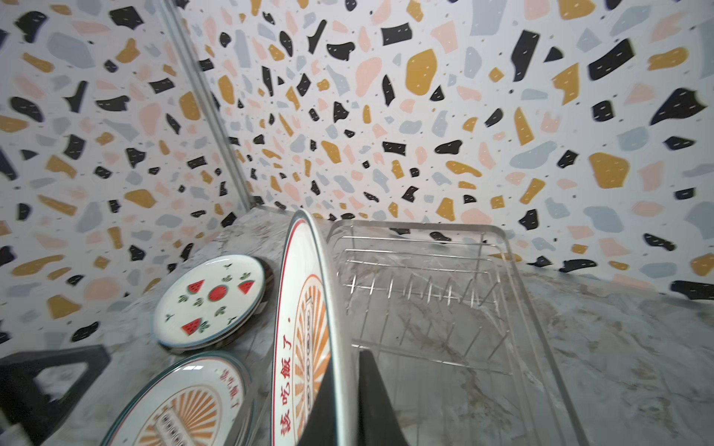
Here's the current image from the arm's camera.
From this vantage point, how far off is point x=566, y=282, in meters? Tell me briefly. -> Point x=566, y=282 appears at a camera distance of 0.451 meters.
what is distance of point x=151, y=429 to the camera
Use meters. Tell me briefly. -> Point x=151, y=429 appears at a camera distance of 0.339 meters.
So is point x=452, y=197 further from the camera than 0.3 meters, would you say? -> Yes
Point x=367, y=58 vs point x=64, y=414: is the first one farther from the camera? -> Yes
If I'm looking through this camera, how far away is the watermelon plate seen at x=212, y=301, in meters? Tell me briefly. -> From the viewpoint of this photo, the watermelon plate seen at x=212, y=301 is 0.492 meters away.
Is point x=477, y=251 more than 1 meter from where the picture was taken? -> No
Depth estimate for point x=556, y=84, please. Use meters. Tell me briefly. -> From the viewpoint of this photo, point x=556, y=84 is 0.360 meters away.
